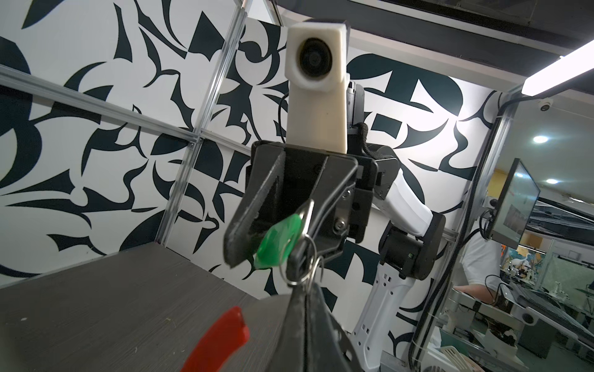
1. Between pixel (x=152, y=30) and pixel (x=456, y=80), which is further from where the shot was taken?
pixel (x=456, y=80)
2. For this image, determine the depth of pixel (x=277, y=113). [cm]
82.1
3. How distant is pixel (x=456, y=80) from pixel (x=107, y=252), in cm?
128.7
